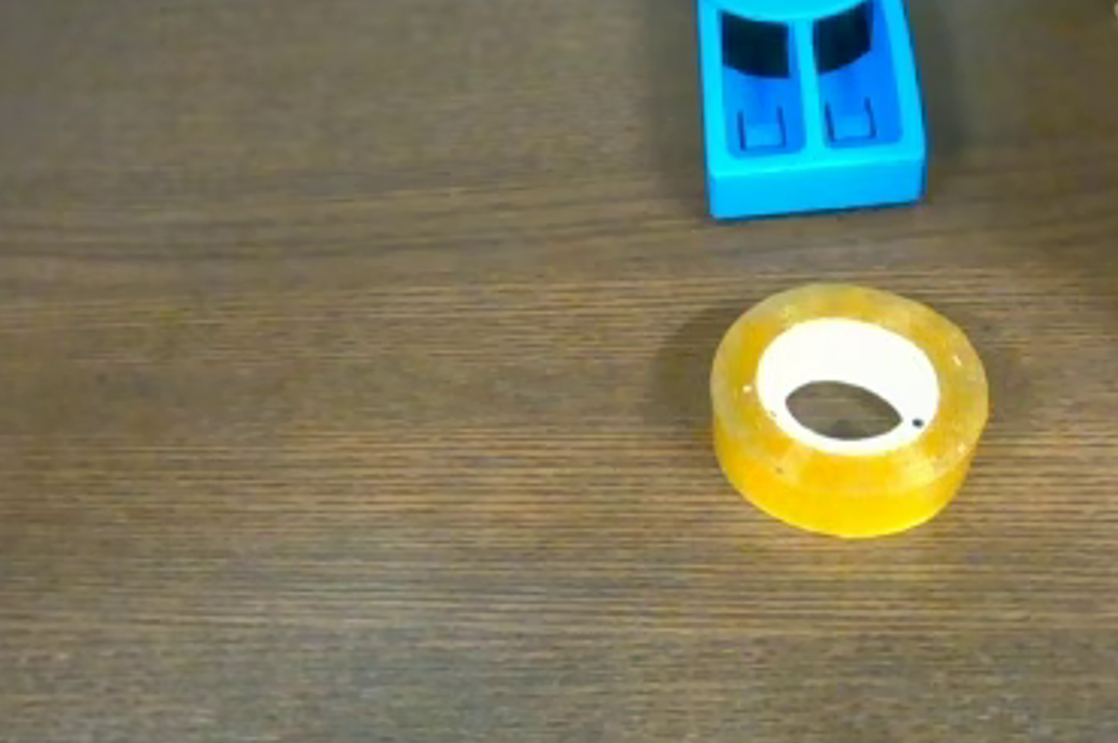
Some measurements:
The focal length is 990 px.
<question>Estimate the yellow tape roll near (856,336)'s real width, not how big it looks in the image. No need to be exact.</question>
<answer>5 centimeters</answer>
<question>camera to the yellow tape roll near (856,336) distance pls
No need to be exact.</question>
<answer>21 centimeters</answer>
